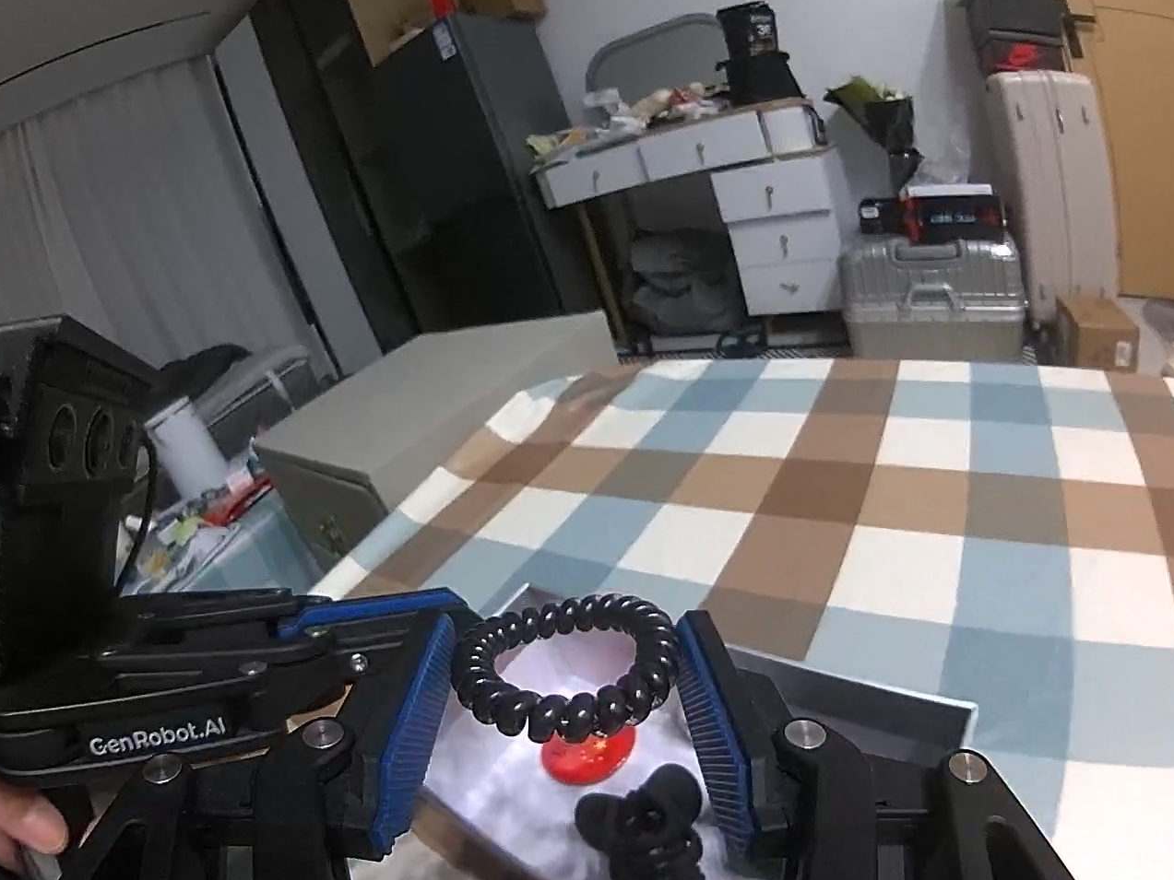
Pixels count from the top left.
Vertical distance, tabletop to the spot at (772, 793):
13 centimeters
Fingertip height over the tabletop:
12 centimeters
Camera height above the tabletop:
21 centimeters
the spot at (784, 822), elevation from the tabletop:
13 centimeters
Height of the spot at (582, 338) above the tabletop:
3 centimeters
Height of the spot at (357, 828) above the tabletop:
15 centimeters
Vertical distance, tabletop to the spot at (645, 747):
0 centimeters
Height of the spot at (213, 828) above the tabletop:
15 centimeters
